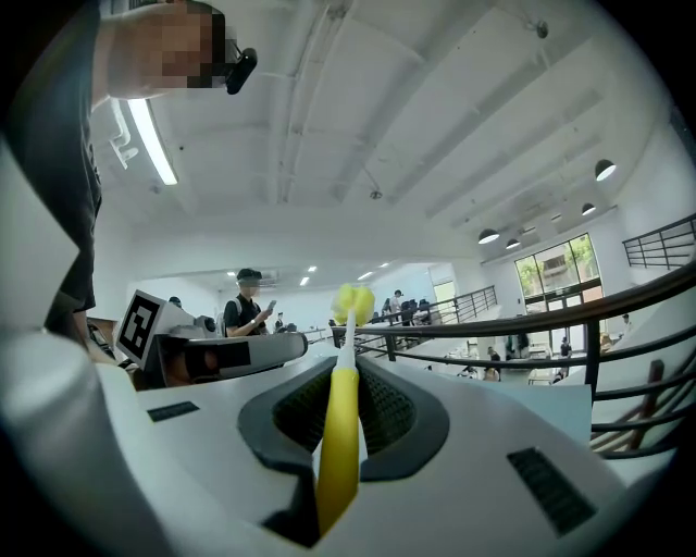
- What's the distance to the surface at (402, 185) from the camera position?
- Depth: 130.4 in.
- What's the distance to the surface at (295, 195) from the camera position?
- Depth: 114.8 in.
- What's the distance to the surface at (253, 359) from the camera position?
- Depth: 4.5 in.
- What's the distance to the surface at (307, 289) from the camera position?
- Depth: 226.8 in.
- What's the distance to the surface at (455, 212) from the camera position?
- Depth: 159.3 in.
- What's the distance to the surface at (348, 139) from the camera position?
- Depth: 81.3 in.
